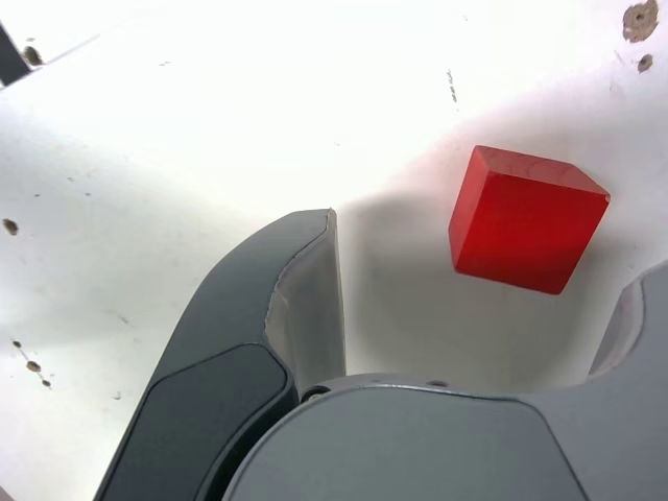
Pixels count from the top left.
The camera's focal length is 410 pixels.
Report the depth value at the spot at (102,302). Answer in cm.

25.2

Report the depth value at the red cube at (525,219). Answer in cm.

13.9

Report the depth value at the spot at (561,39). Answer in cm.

14.7

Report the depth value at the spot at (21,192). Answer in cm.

22.6

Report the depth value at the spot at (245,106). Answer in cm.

18.0

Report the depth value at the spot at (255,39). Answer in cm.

16.7

